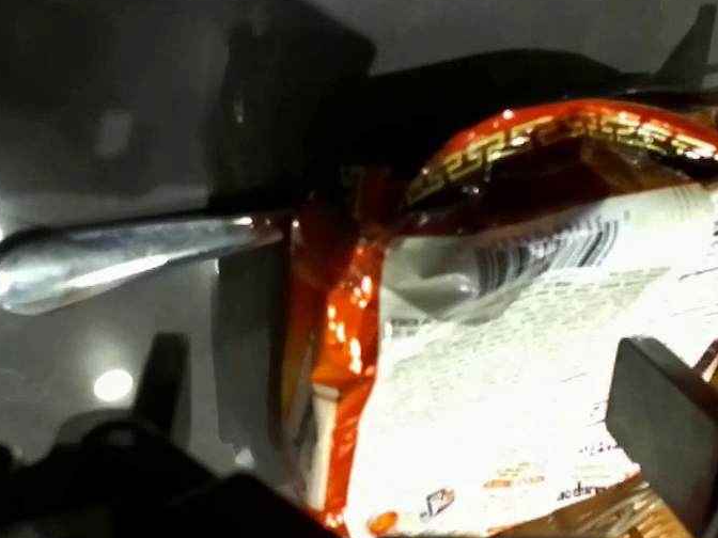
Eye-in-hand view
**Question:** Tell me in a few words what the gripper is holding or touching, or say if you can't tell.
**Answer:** Possibly the red packet; contact isn't clear.

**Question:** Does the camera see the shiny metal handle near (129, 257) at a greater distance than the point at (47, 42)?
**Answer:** Yes.

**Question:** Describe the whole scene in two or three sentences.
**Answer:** A shiny red packet with a white printed label and a barcode lies on a dark, reflective surface. A silver metal utensil handle points out to the left of it. Dark gripper parts show at the lower left and right edges, and strong light washes out much of the label.

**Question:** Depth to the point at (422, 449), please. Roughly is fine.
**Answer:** 21cm.

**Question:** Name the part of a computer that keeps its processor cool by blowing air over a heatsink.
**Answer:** The cooling fan

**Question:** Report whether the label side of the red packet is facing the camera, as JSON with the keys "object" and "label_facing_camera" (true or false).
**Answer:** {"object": "red packet", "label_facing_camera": true}

